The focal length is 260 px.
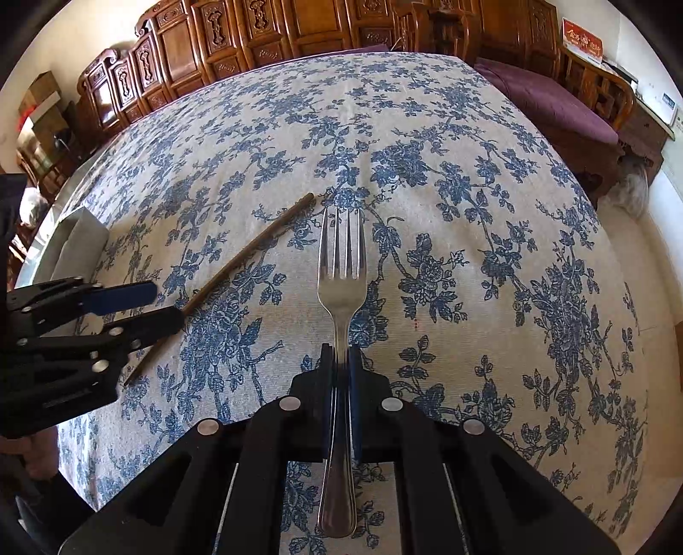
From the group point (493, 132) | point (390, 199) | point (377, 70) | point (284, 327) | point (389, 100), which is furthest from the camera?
point (377, 70)

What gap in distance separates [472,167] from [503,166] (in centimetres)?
3.5

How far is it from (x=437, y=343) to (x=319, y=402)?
77 mm

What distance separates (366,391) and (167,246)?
209 millimetres

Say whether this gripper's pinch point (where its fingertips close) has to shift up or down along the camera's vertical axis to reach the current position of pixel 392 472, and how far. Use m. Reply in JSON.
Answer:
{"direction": "down", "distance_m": 0.054}

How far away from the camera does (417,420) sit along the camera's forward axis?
70mm

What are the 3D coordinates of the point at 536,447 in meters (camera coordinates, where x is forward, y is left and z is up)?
(0.092, -0.107, -0.087)

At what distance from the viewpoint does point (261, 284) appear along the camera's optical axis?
162mm

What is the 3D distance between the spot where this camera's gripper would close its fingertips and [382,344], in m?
0.02

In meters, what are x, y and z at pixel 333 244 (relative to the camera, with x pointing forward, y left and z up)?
(0.158, 0.004, 0.026)

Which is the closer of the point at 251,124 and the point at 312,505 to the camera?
the point at 312,505

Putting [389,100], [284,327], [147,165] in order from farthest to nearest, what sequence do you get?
[147,165] > [389,100] > [284,327]

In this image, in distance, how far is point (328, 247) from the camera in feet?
0.52

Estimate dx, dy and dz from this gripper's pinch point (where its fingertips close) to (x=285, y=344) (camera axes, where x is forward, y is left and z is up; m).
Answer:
(0.013, 0.031, 0.005)

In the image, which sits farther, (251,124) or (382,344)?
(251,124)

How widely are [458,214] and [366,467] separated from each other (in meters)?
0.17

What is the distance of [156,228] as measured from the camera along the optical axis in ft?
0.69

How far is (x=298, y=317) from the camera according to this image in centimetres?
14.9

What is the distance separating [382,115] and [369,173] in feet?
0.35

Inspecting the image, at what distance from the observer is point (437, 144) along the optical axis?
0.675 ft

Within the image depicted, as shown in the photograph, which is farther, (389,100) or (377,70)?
(377,70)

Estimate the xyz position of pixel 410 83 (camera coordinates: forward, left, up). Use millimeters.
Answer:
(287, -103, 299)

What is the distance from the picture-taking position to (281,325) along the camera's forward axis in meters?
0.15

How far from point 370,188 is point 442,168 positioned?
0.07 meters

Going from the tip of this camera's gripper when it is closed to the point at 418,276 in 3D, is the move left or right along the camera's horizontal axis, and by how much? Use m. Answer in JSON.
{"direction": "right", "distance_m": 0.045}

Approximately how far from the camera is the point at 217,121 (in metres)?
0.31

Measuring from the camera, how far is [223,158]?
24.6 cm
